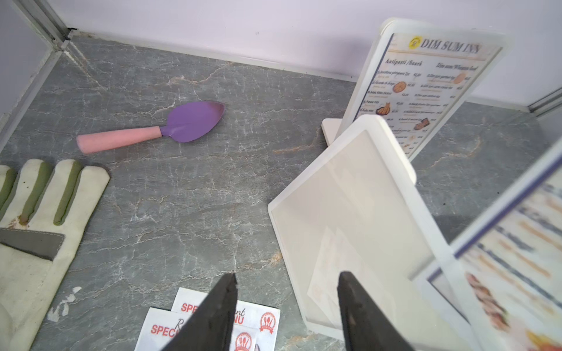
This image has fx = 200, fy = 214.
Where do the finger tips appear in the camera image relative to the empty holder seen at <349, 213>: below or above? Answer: below
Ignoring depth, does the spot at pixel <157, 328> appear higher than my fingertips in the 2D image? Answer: no
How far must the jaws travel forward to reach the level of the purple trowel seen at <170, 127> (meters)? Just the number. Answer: 0.276
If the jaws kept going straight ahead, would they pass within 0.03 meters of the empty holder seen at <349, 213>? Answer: no
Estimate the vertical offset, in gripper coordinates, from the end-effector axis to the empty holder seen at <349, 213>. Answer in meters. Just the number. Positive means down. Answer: 0.022
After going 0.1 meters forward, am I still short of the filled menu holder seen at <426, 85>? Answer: yes
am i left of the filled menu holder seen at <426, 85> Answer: yes
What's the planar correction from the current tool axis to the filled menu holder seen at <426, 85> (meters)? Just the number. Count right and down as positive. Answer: (0.185, -0.068)
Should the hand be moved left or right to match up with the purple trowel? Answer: left
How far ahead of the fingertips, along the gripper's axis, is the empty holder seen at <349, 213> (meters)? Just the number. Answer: 0.081
